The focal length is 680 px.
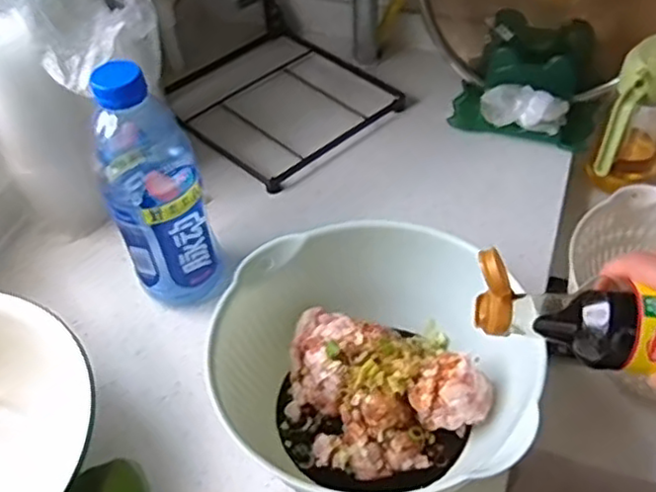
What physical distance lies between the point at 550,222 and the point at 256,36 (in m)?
0.509

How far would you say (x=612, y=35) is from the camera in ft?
3.097

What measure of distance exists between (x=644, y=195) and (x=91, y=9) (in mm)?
584

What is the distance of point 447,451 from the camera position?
1.808 ft

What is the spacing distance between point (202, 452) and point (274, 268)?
0.561 ft

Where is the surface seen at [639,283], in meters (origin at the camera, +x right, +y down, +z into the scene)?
(0.200, 0.024, 0.422)

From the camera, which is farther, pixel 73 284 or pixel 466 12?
pixel 466 12

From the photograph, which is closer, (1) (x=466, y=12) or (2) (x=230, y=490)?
(2) (x=230, y=490)

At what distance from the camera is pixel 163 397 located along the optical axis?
62.3 centimetres

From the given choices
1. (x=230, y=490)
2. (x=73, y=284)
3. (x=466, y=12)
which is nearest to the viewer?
(x=230, y=490)

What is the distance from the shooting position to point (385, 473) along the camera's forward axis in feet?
1.754

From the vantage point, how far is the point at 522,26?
0.864 m

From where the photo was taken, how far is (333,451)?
0.543 m

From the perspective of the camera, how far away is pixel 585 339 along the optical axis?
1.402ft

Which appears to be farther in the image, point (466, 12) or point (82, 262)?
point (466, 12)

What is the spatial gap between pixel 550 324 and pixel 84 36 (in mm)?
504

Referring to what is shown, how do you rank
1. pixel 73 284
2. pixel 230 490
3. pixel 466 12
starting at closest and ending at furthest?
pixel 230 490, pixel 73 284, pixel 466 12

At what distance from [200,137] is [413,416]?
1.489ft

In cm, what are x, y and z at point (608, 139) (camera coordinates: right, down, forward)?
(32.4, -12.0, 77.3)

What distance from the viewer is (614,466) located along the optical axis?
60.0cm

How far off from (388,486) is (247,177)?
15.96 inches

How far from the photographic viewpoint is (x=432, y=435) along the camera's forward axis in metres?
0.562

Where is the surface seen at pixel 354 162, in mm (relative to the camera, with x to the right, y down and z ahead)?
(34, -97, 821)
